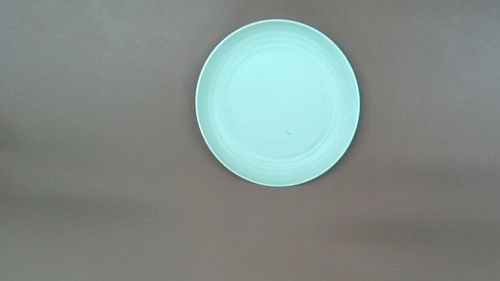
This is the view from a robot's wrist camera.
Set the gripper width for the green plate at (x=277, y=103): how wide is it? The green plate at (x=277, y=103) has a width of 22.6 centimetres.
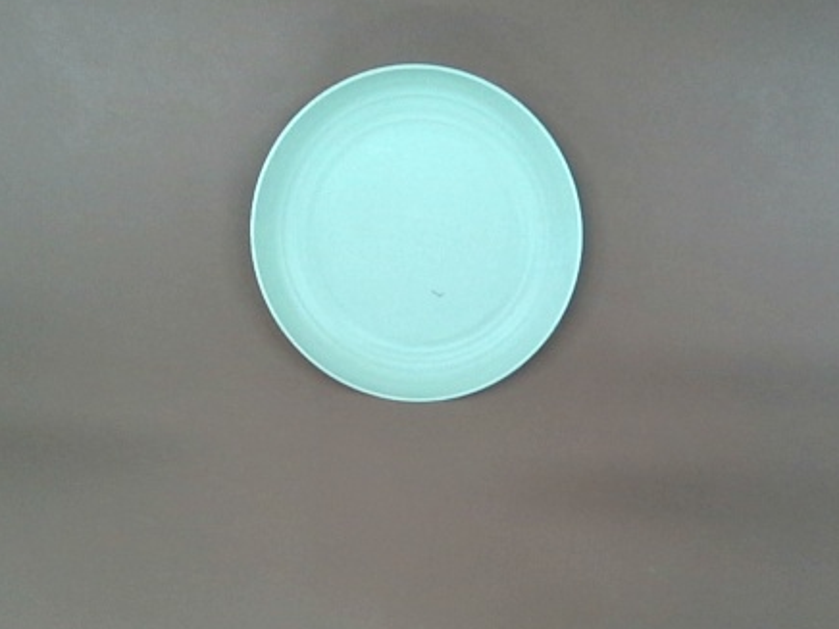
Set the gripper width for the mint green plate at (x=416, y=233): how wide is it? The mint green plate at (x=416, y=233) has a width of 22.5 centimetres.
